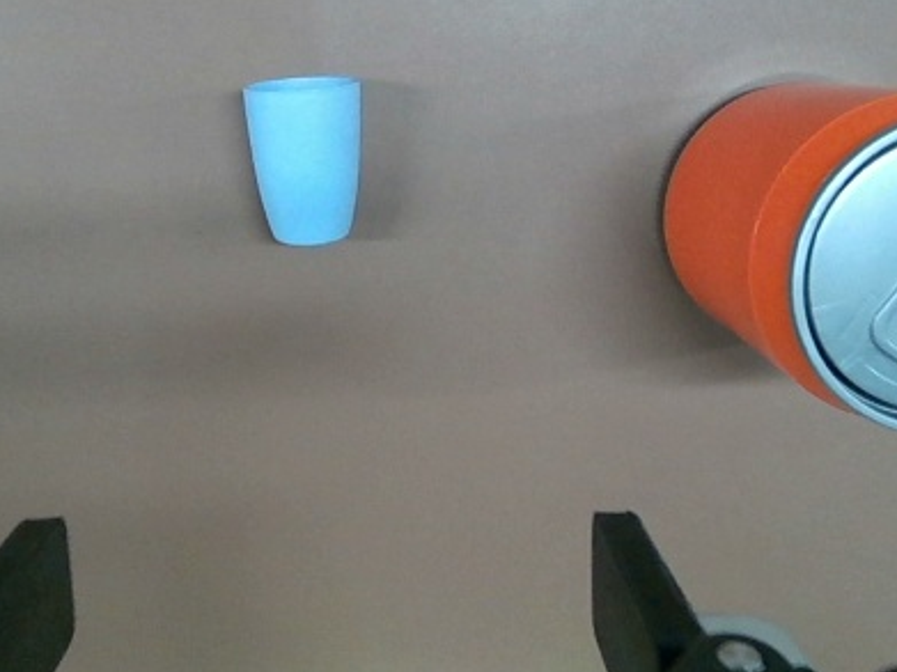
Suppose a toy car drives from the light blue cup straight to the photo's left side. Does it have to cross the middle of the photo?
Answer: no
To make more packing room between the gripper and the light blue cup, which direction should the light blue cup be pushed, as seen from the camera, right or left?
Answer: left
